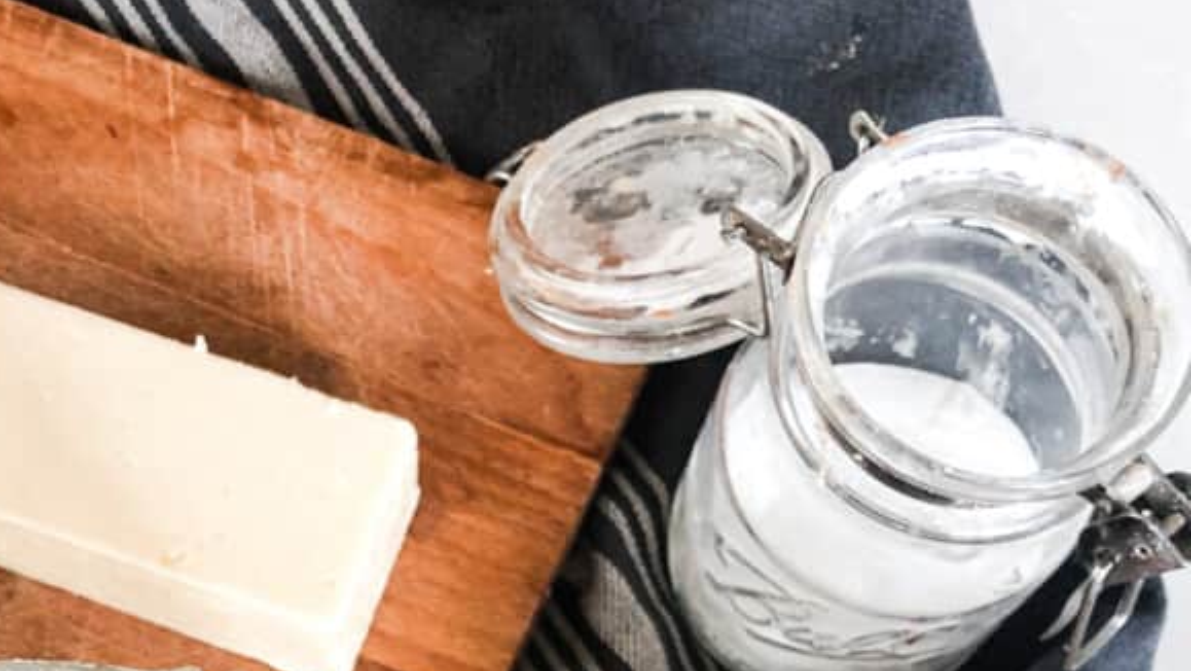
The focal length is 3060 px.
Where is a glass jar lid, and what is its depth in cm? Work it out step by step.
Position in the image: (651, 223)
Endpoints: (507, 307), (811, 130)
Apparent span = sqrt((811 - 507)^2 + (307 - 130)^2) = 352 px
Actual span ≈ 7.3 cm
Distance from the camera = focal length * actual span / apparent span = 3060 * 7.3 / 352 = 63.5 cm
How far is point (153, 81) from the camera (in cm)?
68.9
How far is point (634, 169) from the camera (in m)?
0.644
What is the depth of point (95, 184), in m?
0.689
